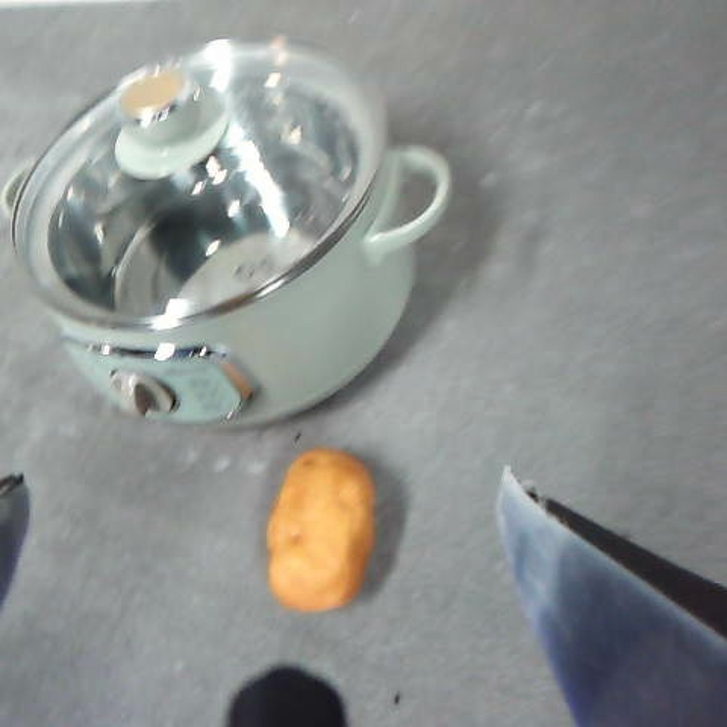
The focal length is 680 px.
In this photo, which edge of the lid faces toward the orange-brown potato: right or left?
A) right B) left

A

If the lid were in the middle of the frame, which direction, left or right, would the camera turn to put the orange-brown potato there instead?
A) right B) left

A

